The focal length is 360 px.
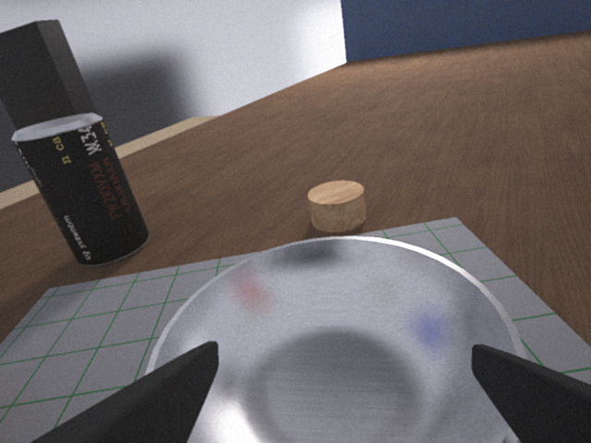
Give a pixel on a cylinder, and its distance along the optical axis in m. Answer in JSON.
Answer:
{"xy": [337, 206], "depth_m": 0.294}

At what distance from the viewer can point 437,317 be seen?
177mm

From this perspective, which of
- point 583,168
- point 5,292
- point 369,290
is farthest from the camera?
point 583,168

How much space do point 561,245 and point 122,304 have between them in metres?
0.309

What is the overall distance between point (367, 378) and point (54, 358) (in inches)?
7.50

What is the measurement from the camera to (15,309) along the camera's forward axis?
0.924ft

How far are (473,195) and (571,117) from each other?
26.5 cm

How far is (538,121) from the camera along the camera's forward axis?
471 millimetres

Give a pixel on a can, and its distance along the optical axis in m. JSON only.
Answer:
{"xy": [84, 187], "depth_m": 0.285}

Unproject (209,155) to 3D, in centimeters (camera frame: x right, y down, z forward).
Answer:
(-14.2, -10.8, 58.9)

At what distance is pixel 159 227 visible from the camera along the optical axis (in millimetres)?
373

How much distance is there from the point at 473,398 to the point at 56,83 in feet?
5.538

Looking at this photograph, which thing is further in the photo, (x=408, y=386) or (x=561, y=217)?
(x=561, y=217)

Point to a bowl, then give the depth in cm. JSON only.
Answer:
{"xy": [343, 347], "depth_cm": 18.8}

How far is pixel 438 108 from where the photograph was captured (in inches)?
24.23

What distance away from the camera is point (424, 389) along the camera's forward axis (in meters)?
0.158

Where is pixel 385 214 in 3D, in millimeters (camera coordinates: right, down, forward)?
(80, -6, 319)

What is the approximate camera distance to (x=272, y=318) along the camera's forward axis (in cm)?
20.6

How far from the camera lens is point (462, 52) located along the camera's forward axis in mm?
1234

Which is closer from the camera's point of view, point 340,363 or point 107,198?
point 340,363
